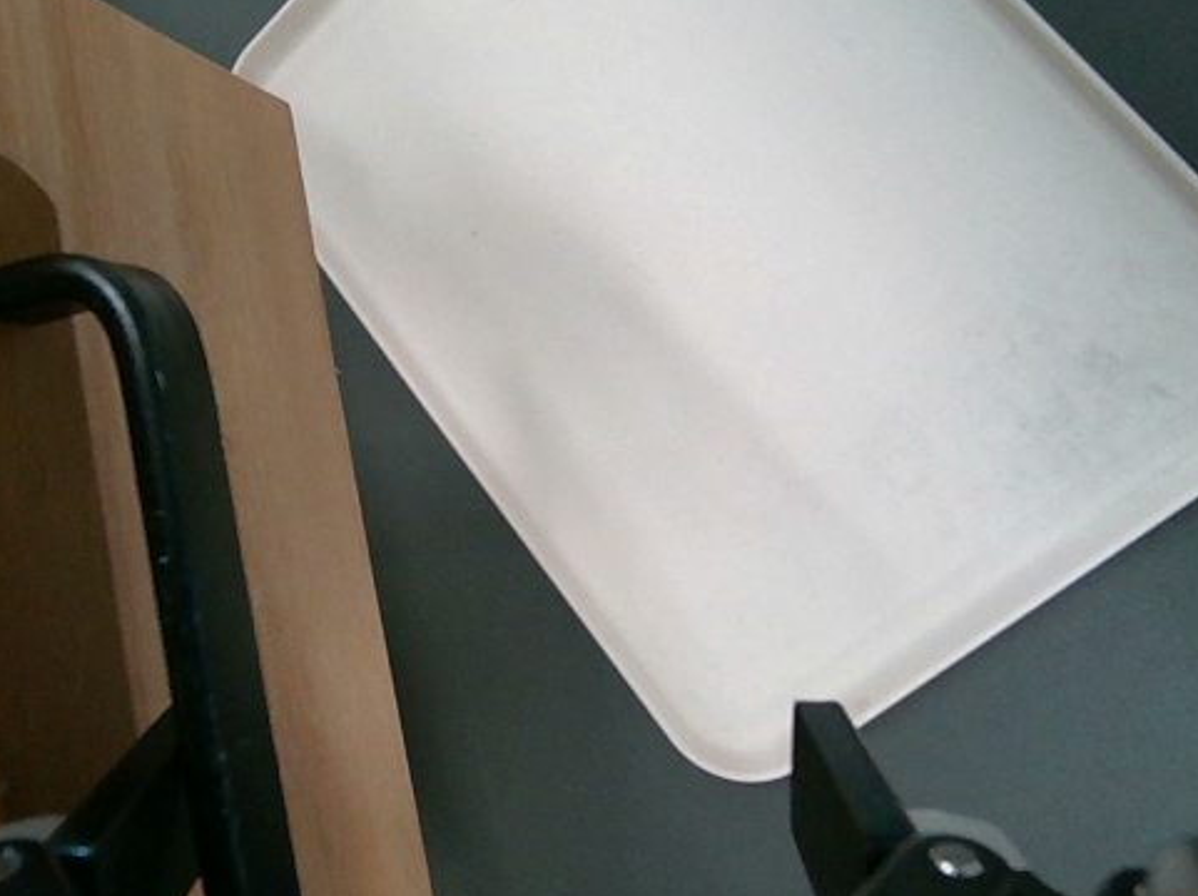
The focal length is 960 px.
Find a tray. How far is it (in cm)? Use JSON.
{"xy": [815, 314], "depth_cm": 36.3}
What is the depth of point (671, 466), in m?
0.380
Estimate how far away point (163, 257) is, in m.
0.195
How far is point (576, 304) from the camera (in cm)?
39.2
